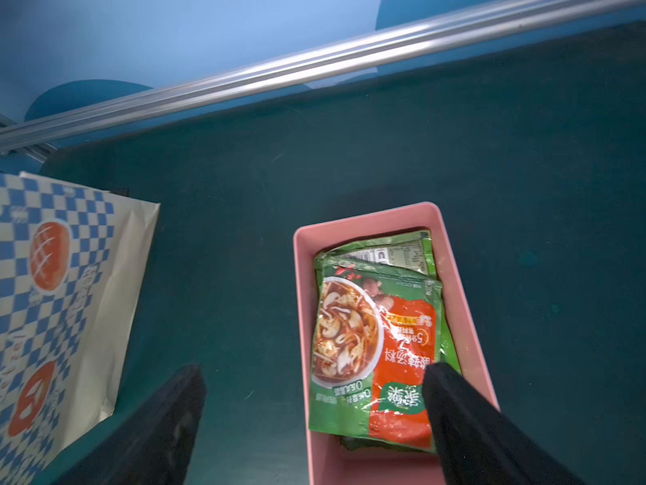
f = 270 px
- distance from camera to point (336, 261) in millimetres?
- That's 316 mm.
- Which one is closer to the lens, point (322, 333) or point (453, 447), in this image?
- The nearer one is point (453, 447).
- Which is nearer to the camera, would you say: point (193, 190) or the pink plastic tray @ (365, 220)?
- The closer one is the pink plastic tray @ (365, 220).
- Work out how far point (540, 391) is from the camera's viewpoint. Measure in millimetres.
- About 291 mm from the camera.
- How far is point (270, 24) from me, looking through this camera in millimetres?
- The camera is 391 mm from point (270, 24).
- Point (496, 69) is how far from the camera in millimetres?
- Roughly 434 mm from the viewpoint.
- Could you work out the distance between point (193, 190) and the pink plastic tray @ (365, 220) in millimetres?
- Looks like 334 mm.
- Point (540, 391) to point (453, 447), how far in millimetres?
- They're about 289 mm apart.
